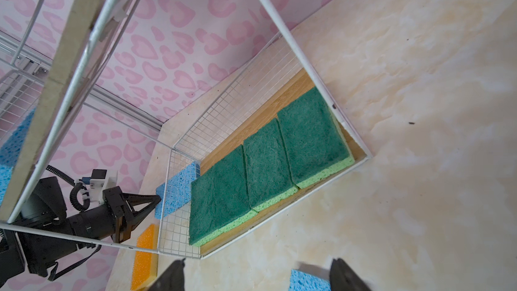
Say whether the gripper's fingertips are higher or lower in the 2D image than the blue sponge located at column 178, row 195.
Lower
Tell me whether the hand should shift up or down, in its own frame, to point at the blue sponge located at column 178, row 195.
Down
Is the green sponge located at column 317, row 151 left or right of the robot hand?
Right
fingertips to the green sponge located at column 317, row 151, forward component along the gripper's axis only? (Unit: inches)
5.9 in
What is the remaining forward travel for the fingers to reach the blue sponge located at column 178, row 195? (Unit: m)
0.316 m
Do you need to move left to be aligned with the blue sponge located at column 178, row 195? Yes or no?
Yes
